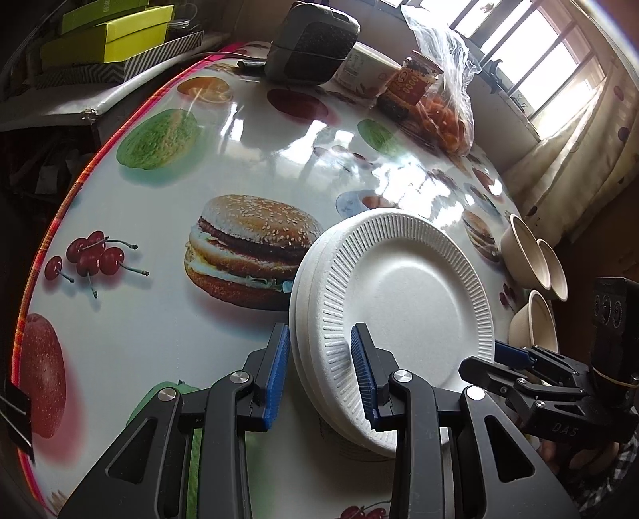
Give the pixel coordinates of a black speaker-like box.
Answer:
(312, 39)

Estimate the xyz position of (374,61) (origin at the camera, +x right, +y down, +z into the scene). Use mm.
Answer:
(93, -338, 288)

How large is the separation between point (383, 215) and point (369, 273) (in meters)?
0.043

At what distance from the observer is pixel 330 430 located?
12.1 cm

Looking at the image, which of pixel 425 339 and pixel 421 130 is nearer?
pixel 425 339

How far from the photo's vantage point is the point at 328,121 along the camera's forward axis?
261 mm

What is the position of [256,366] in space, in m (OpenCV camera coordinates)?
(-0.023, 0.037, 0.086)

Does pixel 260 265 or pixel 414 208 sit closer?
pixel 260 265

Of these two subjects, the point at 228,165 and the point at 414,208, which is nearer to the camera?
the point at 228,165

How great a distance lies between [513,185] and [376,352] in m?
0.919

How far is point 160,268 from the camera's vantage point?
0.123 metres

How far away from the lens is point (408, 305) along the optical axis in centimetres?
16.1

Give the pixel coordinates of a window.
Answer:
[531, 51]

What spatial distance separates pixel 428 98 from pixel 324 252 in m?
0.445

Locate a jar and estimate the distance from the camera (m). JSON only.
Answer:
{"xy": [410, 83], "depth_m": 0.295}

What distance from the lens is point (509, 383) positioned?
110 mm

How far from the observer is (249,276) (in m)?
0.145

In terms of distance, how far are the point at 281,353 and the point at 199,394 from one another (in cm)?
3.9

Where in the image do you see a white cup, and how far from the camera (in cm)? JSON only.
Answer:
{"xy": [358, 67], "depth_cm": 30.9}

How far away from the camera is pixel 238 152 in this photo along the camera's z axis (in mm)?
183

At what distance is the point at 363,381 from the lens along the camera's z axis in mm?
87
